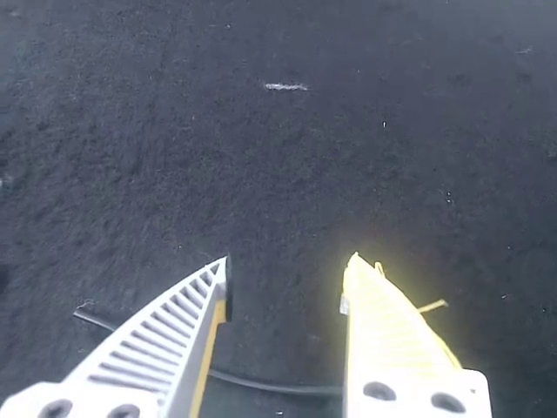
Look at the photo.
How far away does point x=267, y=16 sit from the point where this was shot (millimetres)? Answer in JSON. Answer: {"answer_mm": 336}
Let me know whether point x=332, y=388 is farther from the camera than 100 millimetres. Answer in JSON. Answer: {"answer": true}
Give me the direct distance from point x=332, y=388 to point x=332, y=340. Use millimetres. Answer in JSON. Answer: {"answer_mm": 22}
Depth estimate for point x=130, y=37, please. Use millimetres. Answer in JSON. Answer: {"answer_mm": 313}
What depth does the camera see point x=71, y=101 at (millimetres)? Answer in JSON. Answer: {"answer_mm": 273}
